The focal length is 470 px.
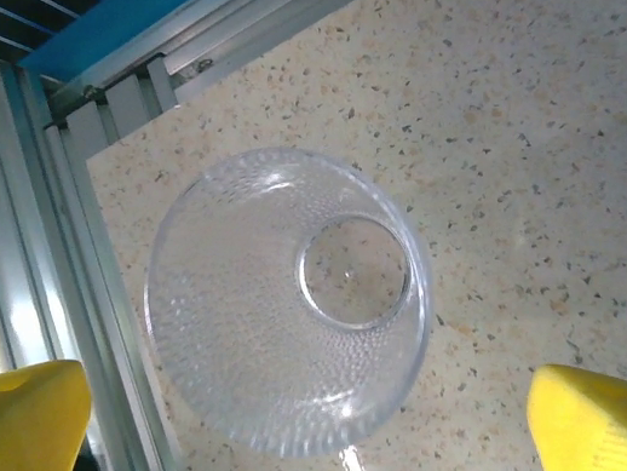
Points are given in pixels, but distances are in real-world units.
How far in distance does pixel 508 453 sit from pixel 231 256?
0.392 ft

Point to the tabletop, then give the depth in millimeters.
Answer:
(541, 108), 165 millimeters

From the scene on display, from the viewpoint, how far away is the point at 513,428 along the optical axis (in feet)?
0.56

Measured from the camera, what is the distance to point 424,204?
178 millimetres

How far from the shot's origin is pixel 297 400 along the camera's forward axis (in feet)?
0.44

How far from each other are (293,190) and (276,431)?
0.07 meters

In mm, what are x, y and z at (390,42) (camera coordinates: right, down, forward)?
(30, -75, 181)

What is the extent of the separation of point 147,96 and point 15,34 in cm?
8.1

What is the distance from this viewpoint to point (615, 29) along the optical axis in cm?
15.7

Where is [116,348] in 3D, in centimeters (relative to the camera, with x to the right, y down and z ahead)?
(-9.8, 5.6, 23.3)

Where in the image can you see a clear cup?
[287, 302]

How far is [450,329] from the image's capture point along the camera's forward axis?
6.91 inches

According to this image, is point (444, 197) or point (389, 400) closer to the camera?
point (389, 400)

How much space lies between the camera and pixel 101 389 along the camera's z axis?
9.17 inches

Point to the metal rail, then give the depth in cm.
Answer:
(57, 228), 24.2 cm

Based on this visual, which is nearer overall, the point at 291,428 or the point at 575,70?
the point at 291,428

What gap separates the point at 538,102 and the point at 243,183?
0.11 metres

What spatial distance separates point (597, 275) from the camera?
0.525 feet

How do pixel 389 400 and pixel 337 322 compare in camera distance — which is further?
pixel 337 322

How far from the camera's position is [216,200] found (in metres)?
0.13
